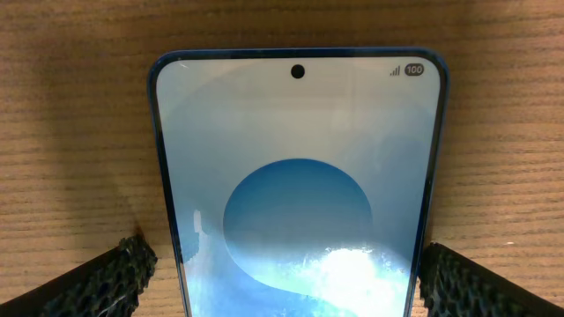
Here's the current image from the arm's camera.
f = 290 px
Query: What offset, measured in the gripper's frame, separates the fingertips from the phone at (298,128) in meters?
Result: Right 0.005 meters; up 0.046 meters; forward 0.001 meters.
